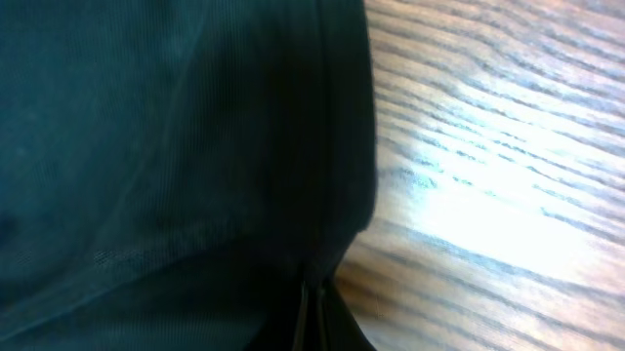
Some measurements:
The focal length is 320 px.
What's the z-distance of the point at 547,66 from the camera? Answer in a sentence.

The estimated depth of the point at 547,66 from the camera is 0.088 m.

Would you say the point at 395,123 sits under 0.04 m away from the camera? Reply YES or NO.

NO

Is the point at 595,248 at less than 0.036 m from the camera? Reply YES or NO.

NO

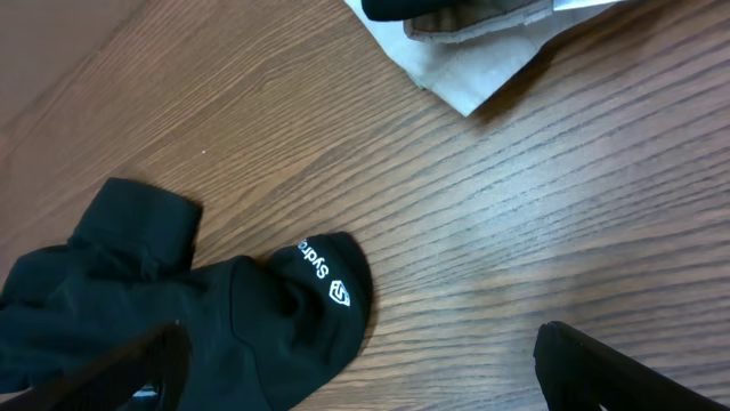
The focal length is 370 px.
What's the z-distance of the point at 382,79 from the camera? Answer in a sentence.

The estimated depth of the point at 382,79 from the camera is 0.272 m.

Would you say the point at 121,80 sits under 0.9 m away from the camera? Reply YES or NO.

YES

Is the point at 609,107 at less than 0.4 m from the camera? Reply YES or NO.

YES

